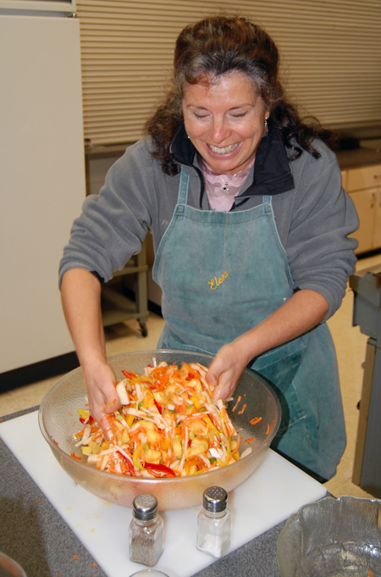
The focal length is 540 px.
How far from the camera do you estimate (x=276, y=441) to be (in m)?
1.41

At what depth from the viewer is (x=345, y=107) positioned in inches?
197

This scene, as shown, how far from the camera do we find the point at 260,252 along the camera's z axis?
133 centimetres

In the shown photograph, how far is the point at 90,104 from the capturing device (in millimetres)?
3203

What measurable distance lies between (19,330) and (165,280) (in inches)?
58.1

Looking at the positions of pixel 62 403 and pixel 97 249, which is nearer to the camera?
pixel 62 403

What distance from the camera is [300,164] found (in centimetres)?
133

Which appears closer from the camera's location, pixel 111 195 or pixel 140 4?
pixel 111 195

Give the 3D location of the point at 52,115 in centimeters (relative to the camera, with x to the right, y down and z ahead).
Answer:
(-62, -77, 243)

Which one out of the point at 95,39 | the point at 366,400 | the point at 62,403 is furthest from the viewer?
the point at 95,39

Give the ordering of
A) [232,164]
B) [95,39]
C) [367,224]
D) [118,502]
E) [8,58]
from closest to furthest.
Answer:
[118,502]
[232,164]
[8,58]
[95,39]
[367,224]

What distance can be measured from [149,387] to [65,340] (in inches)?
72.1

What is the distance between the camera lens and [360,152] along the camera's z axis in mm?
5008

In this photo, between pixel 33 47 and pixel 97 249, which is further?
pixel 33 47

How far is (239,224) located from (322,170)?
244 mm

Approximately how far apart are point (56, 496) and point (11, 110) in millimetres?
1840

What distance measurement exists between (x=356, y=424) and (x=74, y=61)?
212 cm

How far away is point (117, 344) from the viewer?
3318mm

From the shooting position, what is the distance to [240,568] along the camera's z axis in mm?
804

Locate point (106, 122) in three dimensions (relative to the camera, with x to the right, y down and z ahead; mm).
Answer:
(-523, -1030, 3359)

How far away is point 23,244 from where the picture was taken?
2.52m

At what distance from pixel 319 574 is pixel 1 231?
2.06m

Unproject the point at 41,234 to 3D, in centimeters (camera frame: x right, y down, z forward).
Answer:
(-70, -26, 256)
